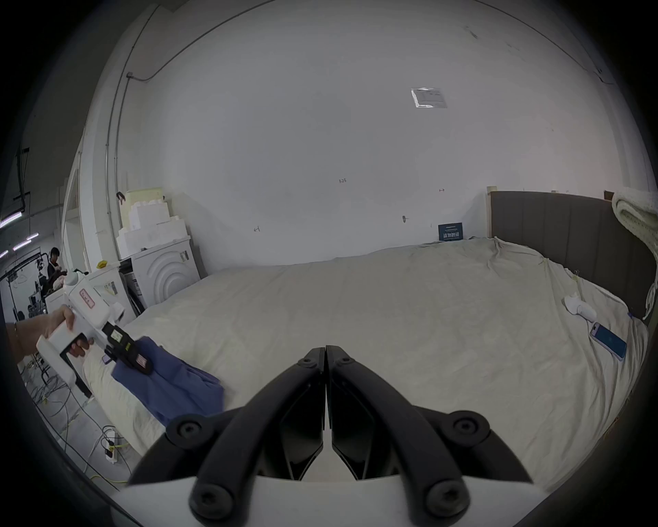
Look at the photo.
The spot at pixel (226, 299) and the spot at pixel (297, 248) differ in depth, and the closer of them is the spot at pixel (226, 299).
In this image, the depth of the spot at pixel (290, 364) is roughly 0.390 meters.
From the viewpoint of this photo, the spot at pixel (433, 194) is 1.038 meters away.
The camera sees the spot at pixel (418, 229) at a depth of 1.119 meters.
The distance from the camera to the spot at pixel (328, 193) is 1.145 meters.
